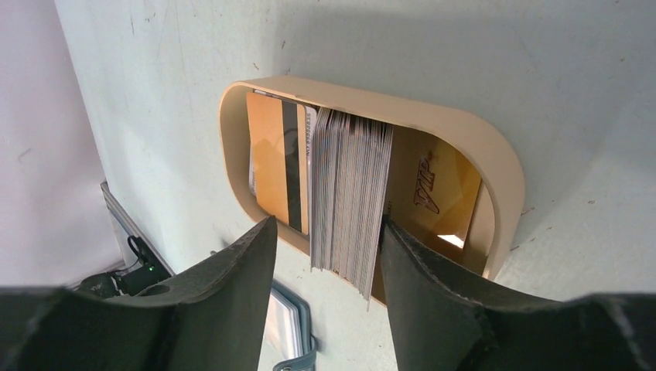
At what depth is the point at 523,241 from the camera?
0.159 meters

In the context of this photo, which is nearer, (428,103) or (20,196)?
(428,103)

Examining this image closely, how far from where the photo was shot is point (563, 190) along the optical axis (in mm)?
139

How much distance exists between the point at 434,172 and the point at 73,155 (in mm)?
859

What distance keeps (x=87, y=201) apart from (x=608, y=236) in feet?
3.249

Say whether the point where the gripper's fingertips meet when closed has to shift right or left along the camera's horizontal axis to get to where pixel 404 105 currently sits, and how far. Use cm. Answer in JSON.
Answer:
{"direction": "right", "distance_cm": 3.6}

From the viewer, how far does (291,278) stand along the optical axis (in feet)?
1.069

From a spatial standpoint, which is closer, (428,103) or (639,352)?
(639,352)

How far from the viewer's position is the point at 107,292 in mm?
602

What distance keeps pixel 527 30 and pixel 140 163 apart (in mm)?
560

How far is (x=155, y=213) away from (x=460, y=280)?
0.597m

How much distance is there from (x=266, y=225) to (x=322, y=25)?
12.8cm

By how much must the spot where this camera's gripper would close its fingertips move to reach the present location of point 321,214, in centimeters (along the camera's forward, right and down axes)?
(3.0, -0.3, -0.1)

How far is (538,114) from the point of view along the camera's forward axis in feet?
0.447

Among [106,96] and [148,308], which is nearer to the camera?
[148,308]

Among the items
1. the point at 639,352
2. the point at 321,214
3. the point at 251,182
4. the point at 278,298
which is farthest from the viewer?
the point at 278,298

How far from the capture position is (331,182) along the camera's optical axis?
0.169 m

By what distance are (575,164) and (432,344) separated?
0.108 m

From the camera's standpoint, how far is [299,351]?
342 millimetres

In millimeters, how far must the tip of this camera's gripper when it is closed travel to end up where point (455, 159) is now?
65

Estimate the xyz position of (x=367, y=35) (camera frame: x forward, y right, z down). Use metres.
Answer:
(0.177, 0.020, -0.080)

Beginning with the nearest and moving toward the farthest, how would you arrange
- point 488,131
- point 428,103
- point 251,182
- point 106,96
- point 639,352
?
point 639,352 → point 488,131 → point 428,103 → point 251,182 → point 106,96

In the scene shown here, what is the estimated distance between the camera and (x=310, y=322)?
329 mm

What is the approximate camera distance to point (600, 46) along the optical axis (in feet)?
0.382

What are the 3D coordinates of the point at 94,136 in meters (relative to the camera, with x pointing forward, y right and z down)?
(0.696, -0.498, -0.104)

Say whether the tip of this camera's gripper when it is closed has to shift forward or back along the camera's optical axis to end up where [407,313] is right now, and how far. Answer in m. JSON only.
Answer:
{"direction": "back", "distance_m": 0.056}

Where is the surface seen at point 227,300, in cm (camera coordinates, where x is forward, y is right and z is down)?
(7.3, -2.3, 2.5)
